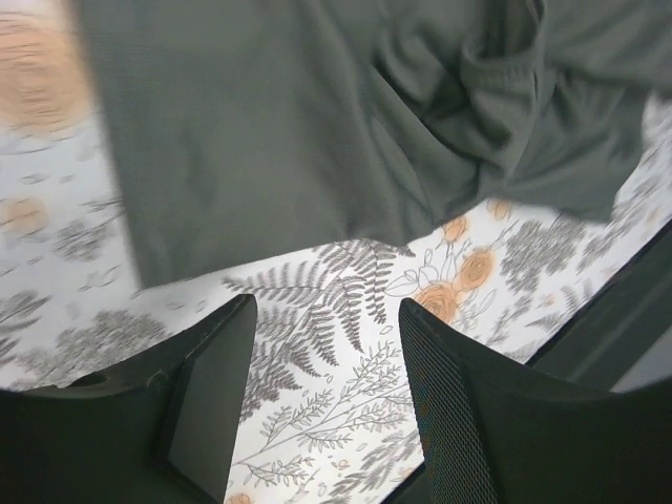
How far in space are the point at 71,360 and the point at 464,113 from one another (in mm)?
214

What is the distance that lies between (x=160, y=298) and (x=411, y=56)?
161 millimetres

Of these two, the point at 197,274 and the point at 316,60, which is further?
the point at 197,274

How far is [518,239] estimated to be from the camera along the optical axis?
284mm

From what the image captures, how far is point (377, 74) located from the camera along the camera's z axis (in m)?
0.19

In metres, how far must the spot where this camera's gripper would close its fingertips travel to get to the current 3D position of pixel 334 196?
0.07

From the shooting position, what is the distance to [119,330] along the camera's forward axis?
0.19 metres

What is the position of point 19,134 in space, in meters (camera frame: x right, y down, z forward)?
(-0.114, -0.045, 0.150)

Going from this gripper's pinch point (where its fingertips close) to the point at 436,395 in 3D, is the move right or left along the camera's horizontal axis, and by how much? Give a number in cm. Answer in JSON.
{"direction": "right", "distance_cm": 2.7}

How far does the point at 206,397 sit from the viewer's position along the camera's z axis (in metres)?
0.09

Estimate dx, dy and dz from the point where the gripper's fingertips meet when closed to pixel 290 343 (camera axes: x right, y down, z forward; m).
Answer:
(-0.020, 0.031, 0.081)

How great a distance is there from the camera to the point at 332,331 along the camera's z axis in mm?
240

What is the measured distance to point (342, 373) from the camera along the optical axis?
0.834 ft

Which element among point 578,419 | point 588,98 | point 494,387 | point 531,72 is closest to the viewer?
point 578,419

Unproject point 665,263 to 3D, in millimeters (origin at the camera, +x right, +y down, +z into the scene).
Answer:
(318, 7, 383)

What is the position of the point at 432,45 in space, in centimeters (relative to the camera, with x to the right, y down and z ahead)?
(4.8, -9.7, 18.8)

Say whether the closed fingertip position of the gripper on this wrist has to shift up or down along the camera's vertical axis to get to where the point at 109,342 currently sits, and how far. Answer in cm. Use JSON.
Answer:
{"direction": "down", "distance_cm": 2.2}

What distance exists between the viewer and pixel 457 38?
7.44 inches

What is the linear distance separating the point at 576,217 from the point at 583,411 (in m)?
0.31

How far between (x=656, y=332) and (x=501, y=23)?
15.54 inches

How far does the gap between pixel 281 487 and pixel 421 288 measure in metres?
0.16

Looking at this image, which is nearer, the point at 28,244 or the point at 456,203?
the point at 28,244

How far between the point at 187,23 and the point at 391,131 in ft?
0.33

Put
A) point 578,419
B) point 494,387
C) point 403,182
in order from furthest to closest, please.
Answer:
point 403,182 → point 494,387 → point 578,419

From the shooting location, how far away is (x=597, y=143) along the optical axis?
0.25m

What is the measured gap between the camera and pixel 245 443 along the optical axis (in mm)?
239

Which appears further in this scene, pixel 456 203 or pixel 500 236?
pixel 500 236
